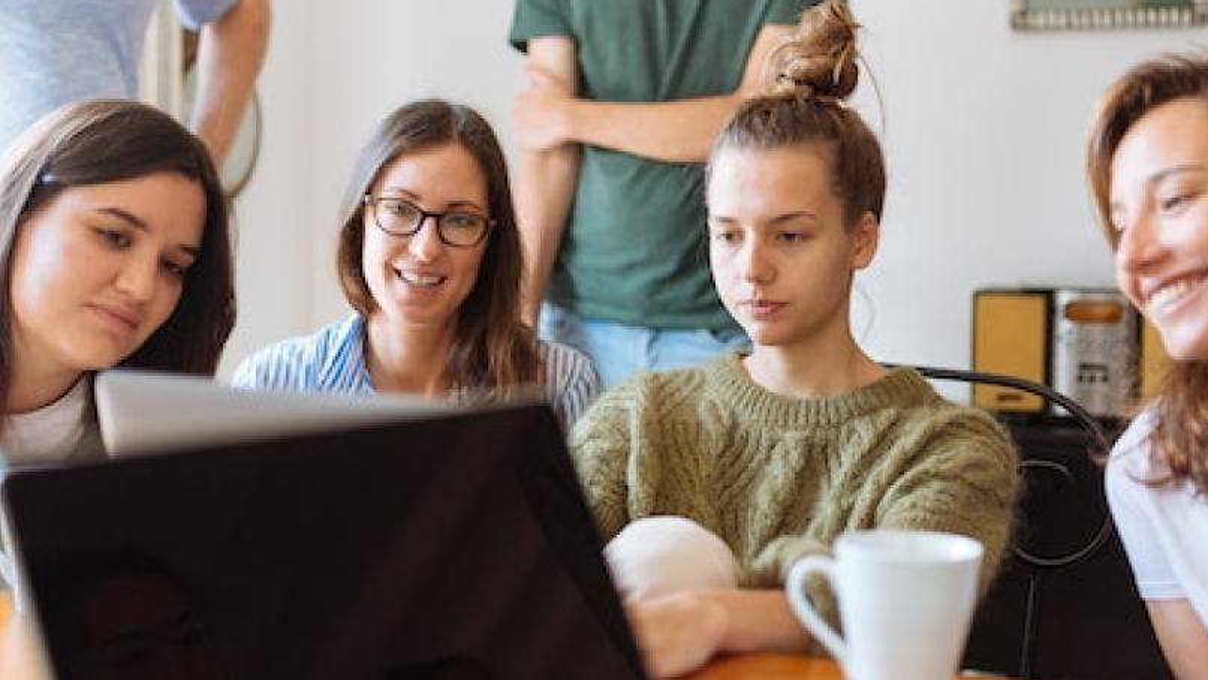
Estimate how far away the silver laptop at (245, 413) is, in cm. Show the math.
Endpoints: (97, 408), (467, 408)
True span ≈ 19.6 cm
Span in pixels = 467 - 97 = 370 px
Focal length ≈ 1590 px
Depth = focal length × true span / span in pixels = 1590 × 19.6 / 370 = 84.2 cm
